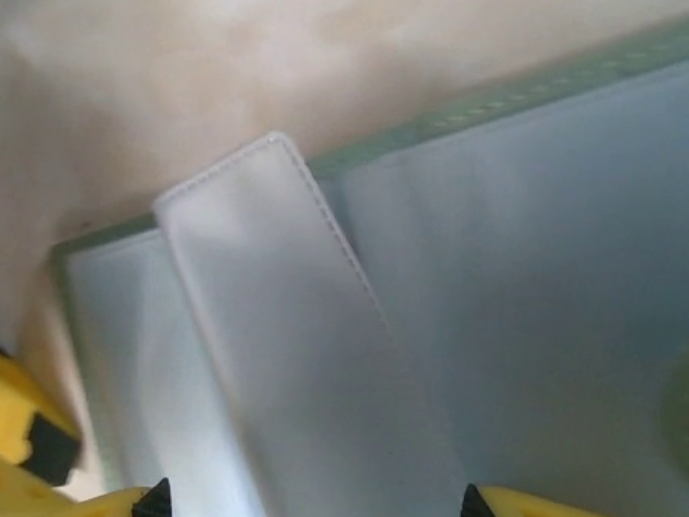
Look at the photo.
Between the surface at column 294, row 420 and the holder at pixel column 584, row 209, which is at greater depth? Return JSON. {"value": "surface at column 294, row 420"}
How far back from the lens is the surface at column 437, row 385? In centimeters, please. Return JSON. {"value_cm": 10.1}
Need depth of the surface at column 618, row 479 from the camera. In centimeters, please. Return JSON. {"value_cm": 8.9}
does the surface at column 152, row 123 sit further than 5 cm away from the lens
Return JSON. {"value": true}
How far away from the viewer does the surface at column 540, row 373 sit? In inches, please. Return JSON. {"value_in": 3.7}
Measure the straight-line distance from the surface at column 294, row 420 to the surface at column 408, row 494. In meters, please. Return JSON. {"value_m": 0.024}
